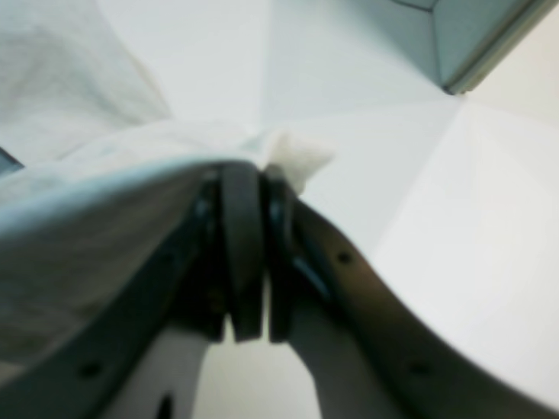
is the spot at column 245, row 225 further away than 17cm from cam nope
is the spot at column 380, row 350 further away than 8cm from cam nope
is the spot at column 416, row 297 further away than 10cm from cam yep
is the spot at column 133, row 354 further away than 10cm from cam nope
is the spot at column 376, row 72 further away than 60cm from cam nope
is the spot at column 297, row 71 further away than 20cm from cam yep
